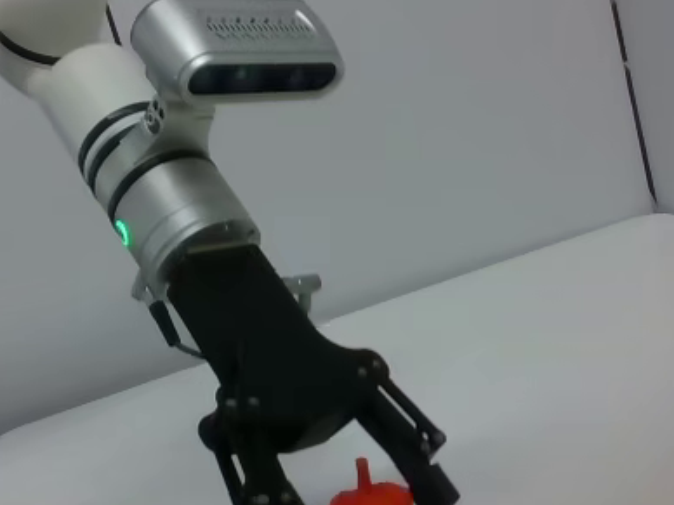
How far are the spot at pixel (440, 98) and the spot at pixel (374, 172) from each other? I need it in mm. Looks like 83 millimeters.
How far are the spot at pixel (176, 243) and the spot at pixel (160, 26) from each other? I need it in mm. Looks like 92 millimeters.
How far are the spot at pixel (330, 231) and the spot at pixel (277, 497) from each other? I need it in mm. Looks like 493 millimeters.
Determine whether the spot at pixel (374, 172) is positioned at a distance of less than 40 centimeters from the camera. No
